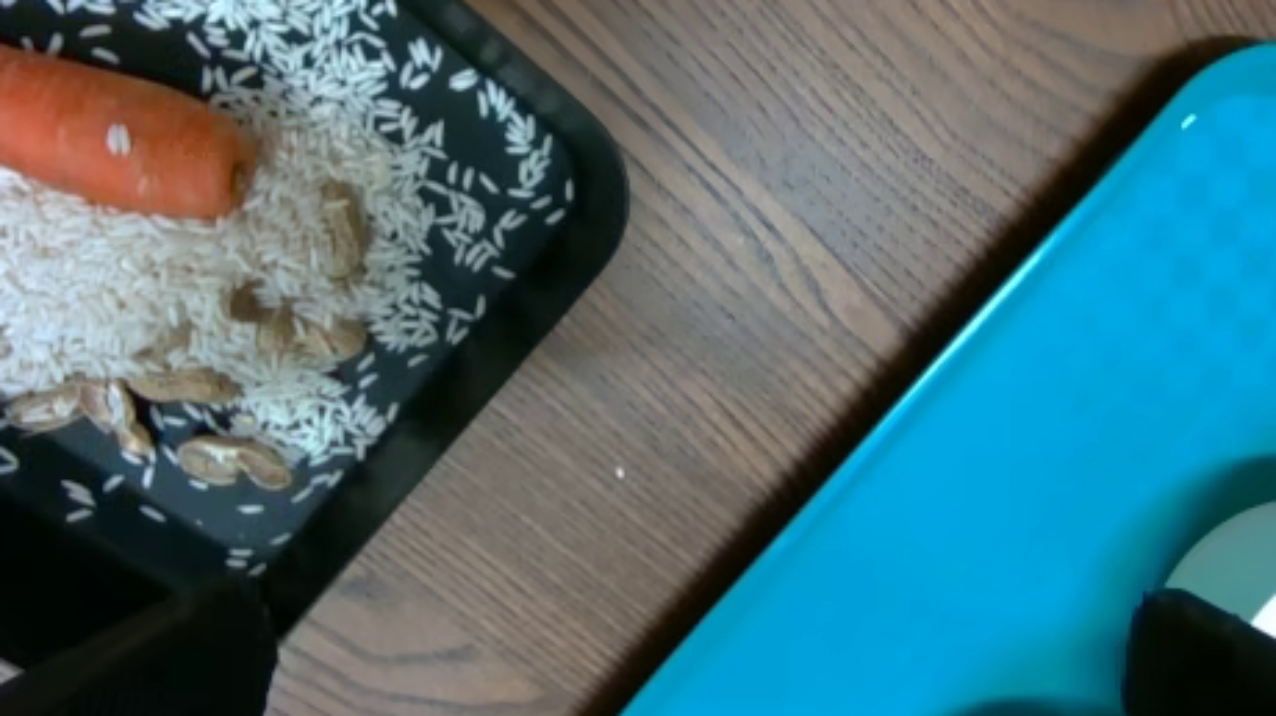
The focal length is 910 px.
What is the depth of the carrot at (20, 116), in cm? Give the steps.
Actual span ≈ 2.5 cm
Edge pixels: (8, 164), (36, 57)
Apparent span = √((36 − 8)² + (164 − 57)²) = 111 px
Distance = focal length × actual span ÷ apparent span = 910 × 2.5 ÷ 111 = 20.5 cm
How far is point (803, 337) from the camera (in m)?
0.272
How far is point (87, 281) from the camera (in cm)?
21.7
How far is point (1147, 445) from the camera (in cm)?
30.1
